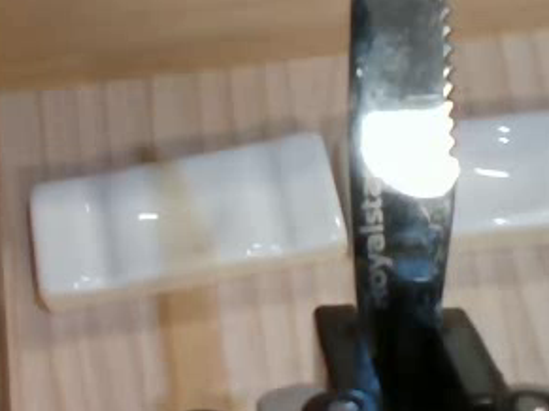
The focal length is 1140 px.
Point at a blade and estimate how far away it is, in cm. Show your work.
Position in the image: (402, 149)
Endpoints: (352, 75), (448, 72)
Span in the image = sqrt((448 - 352)^2 + (75 - 72)^2) = 96 px
Actual span: about 1.4 cm
Distance from the camera = focal length * actual span / span in the image = 1140 * 1.4 / 96 = 16.6 cm
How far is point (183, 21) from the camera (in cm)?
36.9
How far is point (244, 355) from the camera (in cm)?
38.7
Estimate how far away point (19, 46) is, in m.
0.372
